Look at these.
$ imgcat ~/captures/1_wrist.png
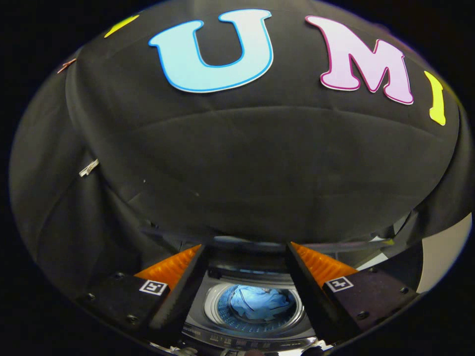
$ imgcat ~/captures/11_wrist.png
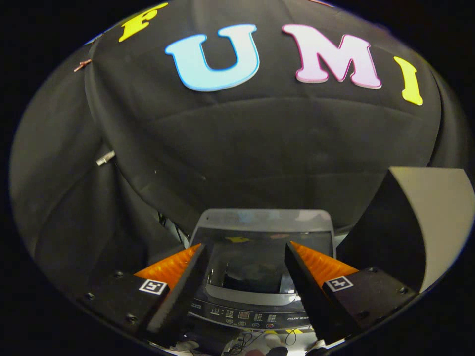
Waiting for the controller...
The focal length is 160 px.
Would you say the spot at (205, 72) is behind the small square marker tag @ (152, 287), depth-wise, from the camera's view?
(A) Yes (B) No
(A)
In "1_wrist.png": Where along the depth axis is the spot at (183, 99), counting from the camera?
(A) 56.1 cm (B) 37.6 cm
(B)
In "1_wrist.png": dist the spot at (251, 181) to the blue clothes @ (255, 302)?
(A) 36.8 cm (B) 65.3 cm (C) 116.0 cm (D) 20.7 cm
(B)
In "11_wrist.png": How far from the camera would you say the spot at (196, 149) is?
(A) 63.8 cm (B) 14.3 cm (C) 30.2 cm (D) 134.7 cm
(A)
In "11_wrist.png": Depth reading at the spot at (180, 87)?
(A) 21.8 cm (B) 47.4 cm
(B)
